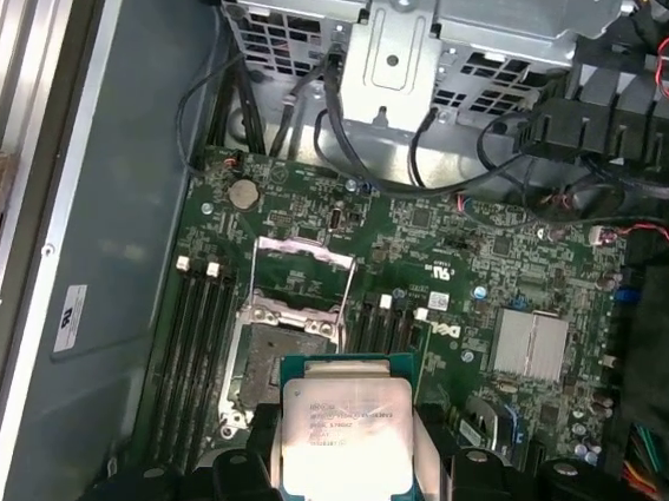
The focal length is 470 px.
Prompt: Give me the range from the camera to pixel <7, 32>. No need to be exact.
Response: Approximately 35 centimetres.

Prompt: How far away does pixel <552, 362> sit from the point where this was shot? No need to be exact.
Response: Approximately 31 centimetres.

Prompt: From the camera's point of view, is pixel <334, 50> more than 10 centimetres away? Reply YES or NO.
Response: YES.

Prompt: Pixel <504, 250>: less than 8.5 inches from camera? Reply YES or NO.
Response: NO.

